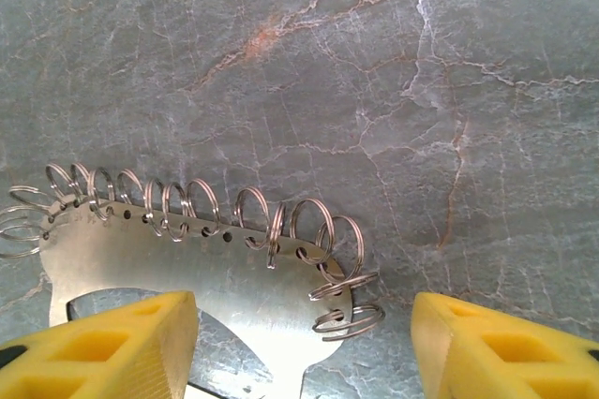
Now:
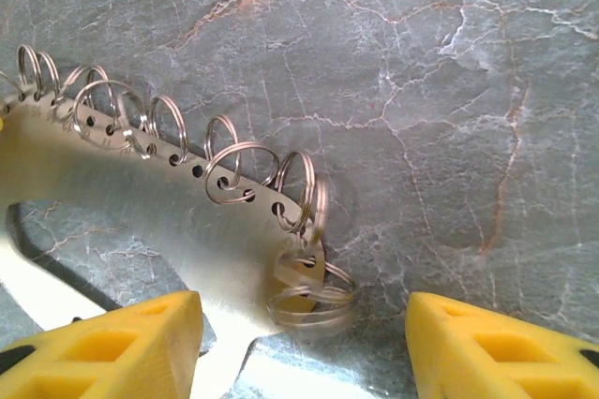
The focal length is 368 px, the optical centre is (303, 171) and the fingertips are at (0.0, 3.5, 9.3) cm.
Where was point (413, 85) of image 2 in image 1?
[382, 120]
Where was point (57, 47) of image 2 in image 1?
[91, 97]
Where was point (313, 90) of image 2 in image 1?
[305, 124]
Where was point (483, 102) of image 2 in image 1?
[434, 132]
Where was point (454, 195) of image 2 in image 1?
[416, 204]
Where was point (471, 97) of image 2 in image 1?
[425, 129]
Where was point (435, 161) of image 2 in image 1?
[400, 178]
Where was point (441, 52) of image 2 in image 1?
[403, 95]
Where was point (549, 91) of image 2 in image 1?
[482, 123]
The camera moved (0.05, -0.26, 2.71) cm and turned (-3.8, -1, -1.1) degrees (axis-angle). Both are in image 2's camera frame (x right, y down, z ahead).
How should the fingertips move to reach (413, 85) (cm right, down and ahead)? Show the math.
In image 1: (382, 120)
Lens distortion: small
With the camera's turn undone = (382, 120) rotated by (3.8, 1, 1.1) degrees = (391, 96)
Parallax in x = 391 - 413 = -22 px
Pixels from centre = 391 - 303 = 88 px
Depth = (focal length * move right - pixels from centre * move ahead) / parallax = (368 * 0.05 - 88 * 2.71) / (-22) = (18.4 - 238.48) / (-22) = -220.08 / (-22) = 10.0 cm
Right of the camera = (x - centre x) * depth / focal length = (413 - 303) * 10.0 / 368 = 3.0 cm
Down from the camera = (y - centre y) * depth / focal length = (85 - 171) * 10.0 / 368 = -2.3 cm
Offset = (right, down, depth) - fingertips = (3.0, -2.3, 10.0) - (0.0, 3.5, 9.3) = (3.0, -5.8, 0.7) cm
Is that point where the fingertips would close? no
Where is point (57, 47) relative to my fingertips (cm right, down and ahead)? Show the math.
In image 1: (91, 97)
Lens distortion: small
With the camera's turn undone = (91, 97) rotated by (3.8, 1, 1.1) degrees = (98, 68)
Parallax in x = 98 - 57 = 41 px
Pixels from centre = 98 - 303 = -205 px
Depth = (focal length * move right - pixels from centre * move ahead) / parallax = (368 * 0.05 - (-205) * 2.71) / 41 = (18.4 - (-555.55)) / 41 = 573.95 / 41 = 14.0 cm
Right of the camera: about -9.5 cm
Down from the camera: about -4.8 cm
Offset = (right, down, depth) - fingertips = (-9.5, -4.8, 14.0) - (0.0, 3.5, 9.3) = (-9.5, -8.3, 4.7) cm
Is that point where the fingertips would close? no
